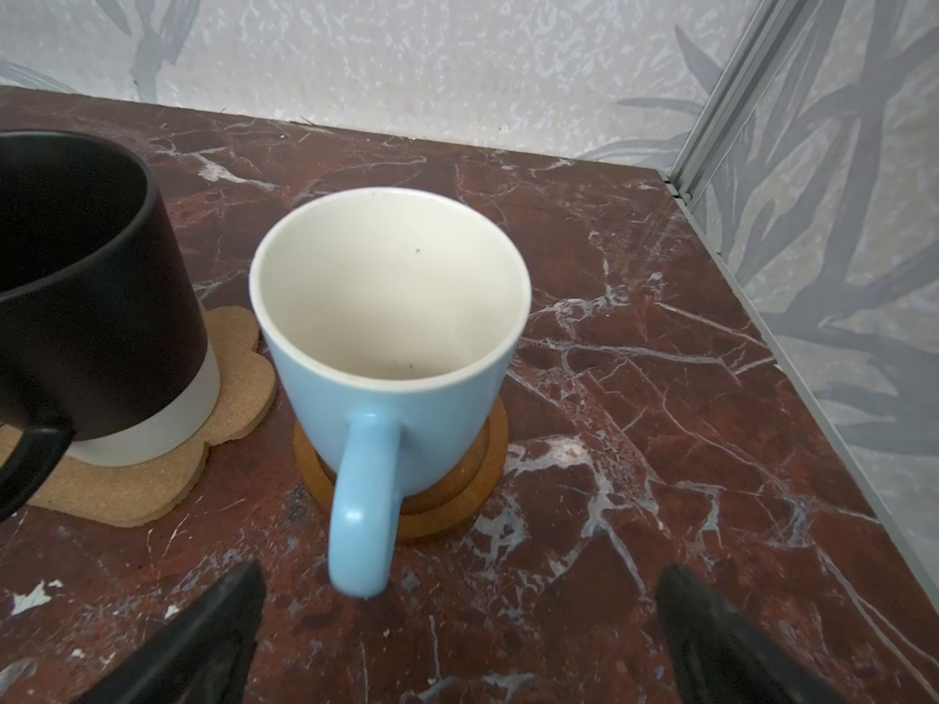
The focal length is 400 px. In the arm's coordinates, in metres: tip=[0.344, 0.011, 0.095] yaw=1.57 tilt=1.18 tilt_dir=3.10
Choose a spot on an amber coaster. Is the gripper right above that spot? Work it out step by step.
Amber coaster: at (455, 499)
Spot straight below the gripper: (423, 639)
Gap right in the image ≈ 0.011 m
Gap up in the image ≈ 0.050 m
Image right, in the arm's axes = (cos(yaw), sin(yaw)) = (cos(1.57), sin(1.57)) = (0.001, 1.000)
Image up, in the arm's axes = (-sin(yaw), cos(yaw)) = (-1.000, 0.001)
Move = gap right × image right + gap up × image up = 0.011 × (0.001, 1.000) + 0.050 × (-1.000, 0.001) = (-0.050, 0.011) m
Goal = tip + move = (0.344, 0.011) + (-0.050, 0.011) = (0.294, 0.022) m
Length of the move = √((-0.050)² + 0.011²) = 0.051 m
Lined up (within 0.02 m)? 0.051 ≥ 0.02, so no
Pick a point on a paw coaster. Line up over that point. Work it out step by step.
Paw coaster: at (149, 487)
Spot straight below the gripper: (423, 639)
Gap right in the image ≈ -0.124 m
Gap up in the image ≈ 0.051 m
Image right, in the arm's axes = (cos(yaw), sin(yaw)) = (cos(1.57), sin(1.57)) = (0.001, 1.000)
Image up, in the arm's axes = (-sin(yaw), cos(yaw)) = (-1.000, 0.001)
Move = gap right × image right + gap up × image up = -0.124 × (0.001, 1.000) + 0.051 × (-1.000, 0.001) = (-0.051, -0.124) m
Goal = tip + move = (0.344, 0.011) + (-0.051, -0.124) = (0.293, -0.113) m
Length of the move = √((-0.051)² + (-0.124)²) = 0.134 m
Already lined up (within 0.02 m)? 0.134 ≥ 0.02, so no
